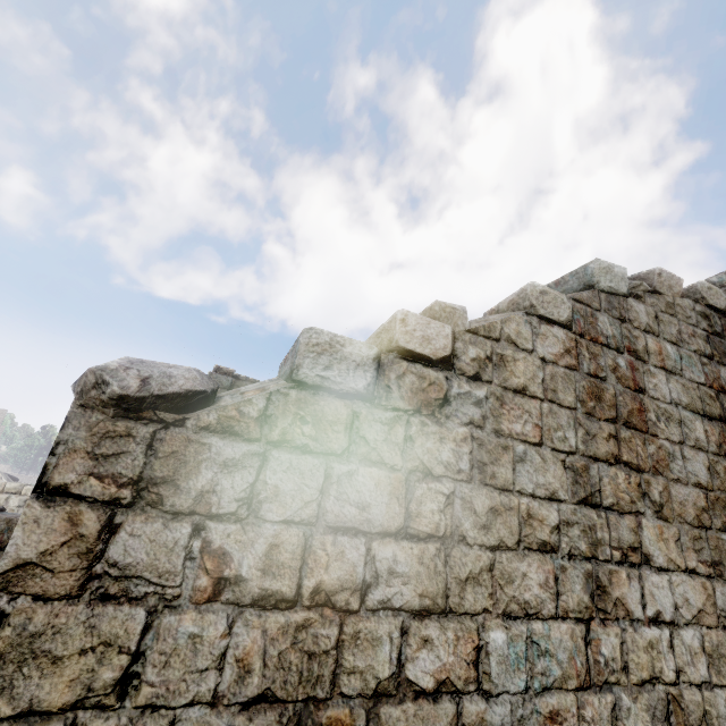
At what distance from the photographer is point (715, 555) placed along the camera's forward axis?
4.07 metres

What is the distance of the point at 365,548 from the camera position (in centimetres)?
256

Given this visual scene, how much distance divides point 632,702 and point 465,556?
2031mm

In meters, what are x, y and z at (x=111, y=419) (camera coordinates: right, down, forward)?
(-1.51, 0.34, 2.18)

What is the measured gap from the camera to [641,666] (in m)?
3.24

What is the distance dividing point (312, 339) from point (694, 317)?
603 cm

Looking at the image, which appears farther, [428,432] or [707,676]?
[707,676]

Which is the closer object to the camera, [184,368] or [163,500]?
[163,500]

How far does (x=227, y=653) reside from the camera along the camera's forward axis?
2070mm

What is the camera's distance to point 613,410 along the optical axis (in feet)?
13.6

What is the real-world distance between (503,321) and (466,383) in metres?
0.93

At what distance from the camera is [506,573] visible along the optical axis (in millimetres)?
2965

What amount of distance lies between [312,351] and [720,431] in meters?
5.65

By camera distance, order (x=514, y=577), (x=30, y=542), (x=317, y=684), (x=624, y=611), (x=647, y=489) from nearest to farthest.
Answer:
(x=30, y=542)
(x=317, y=684)
(x=514, y=577)
(x=624, y=611)
(x=647, y=489)

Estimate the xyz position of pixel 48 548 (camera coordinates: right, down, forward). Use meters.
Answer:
(-1.64, 0.97, 1.90)

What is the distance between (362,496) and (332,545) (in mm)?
382

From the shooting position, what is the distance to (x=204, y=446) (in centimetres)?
234

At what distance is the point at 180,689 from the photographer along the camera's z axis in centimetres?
195

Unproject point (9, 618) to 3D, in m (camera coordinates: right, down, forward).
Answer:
(-1.72, 1.24, 1.76)

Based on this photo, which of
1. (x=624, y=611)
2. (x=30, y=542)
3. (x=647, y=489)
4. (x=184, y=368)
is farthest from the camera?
(x=647, y=489)

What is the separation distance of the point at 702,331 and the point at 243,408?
6643mm

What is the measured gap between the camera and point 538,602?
3002 mm
